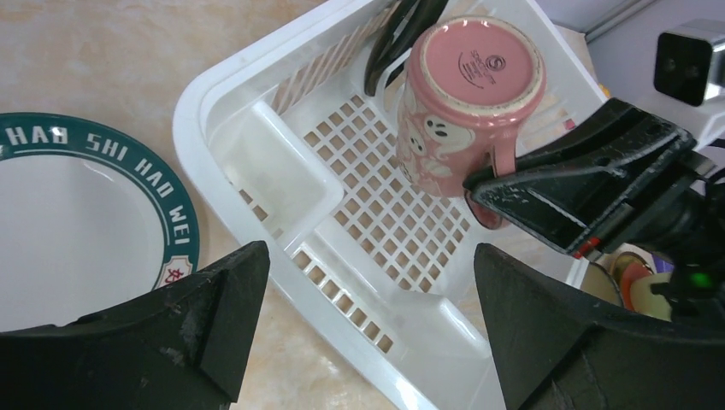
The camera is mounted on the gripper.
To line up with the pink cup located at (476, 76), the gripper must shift right.
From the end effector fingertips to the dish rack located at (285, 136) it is 15.0 centimeters.
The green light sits 28.1 centimeters from the gripper's fingertips.
